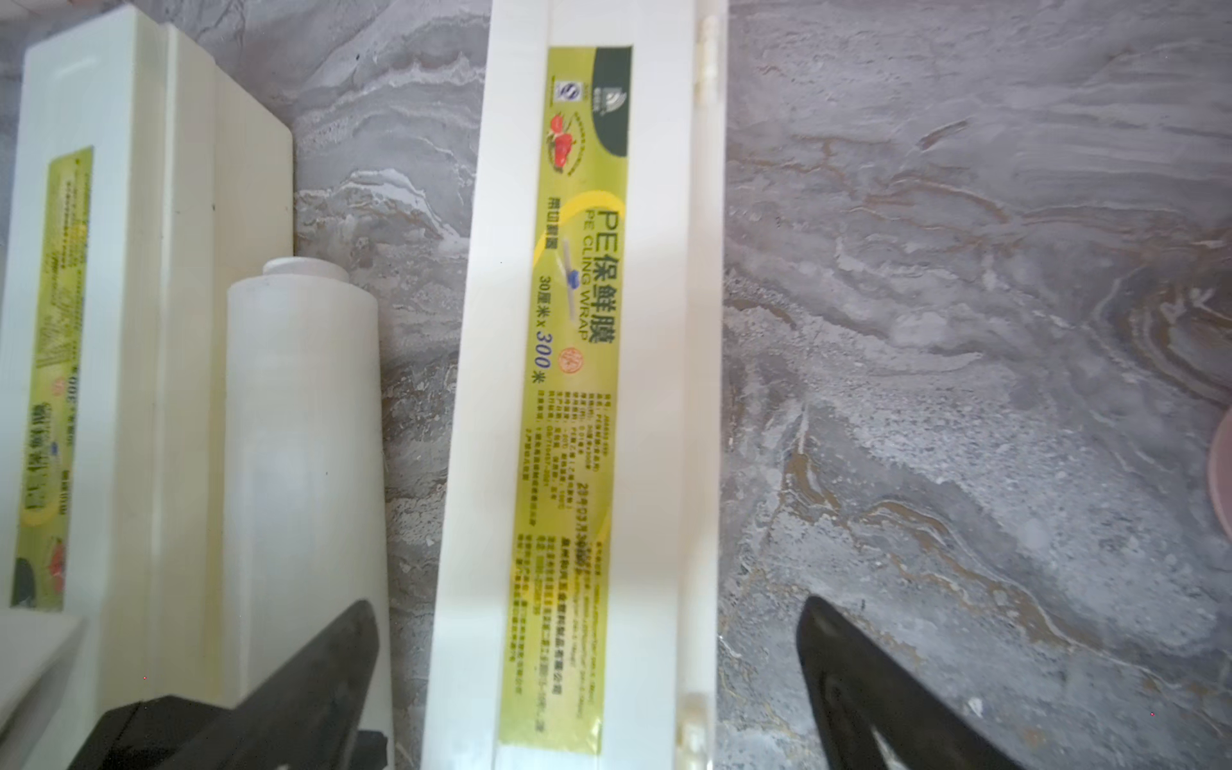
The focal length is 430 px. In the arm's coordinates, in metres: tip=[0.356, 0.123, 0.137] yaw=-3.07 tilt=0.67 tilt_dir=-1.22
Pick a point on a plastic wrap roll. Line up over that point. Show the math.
Plastic wrap roll: pixel (305, 474)
Going straight down, the gripper lands at: (618, 582)
Offset right in the picture ≈ -0.147 m
Offset up in the picture ≈ 0.027 m
Picture right, in the arm's axes = (cos(yaw), sin(yaw)) = (cos(-3.07), sin(-3.07)) = (-0.997, -0.072)
Picture up, in the arm's axes = (-sin(yaw), cos(yaw)) = (0.072, -0.997)
Move = offset right × picture right + offset up × picture up = -0.147 × (-0.997, -0.072) + 0.027 × (0.072, -0.997) = (0.149, -0.016) m
Target = tip + move = (0.356, 0.123) + (0.149, -0.016) = (0.505, 0.107) m
Distance to move = √(0.149² + (-0.016)²) = 0.150 m
Lined up already (within 0.02 m)? 0.150 ≥ 0.02, so no
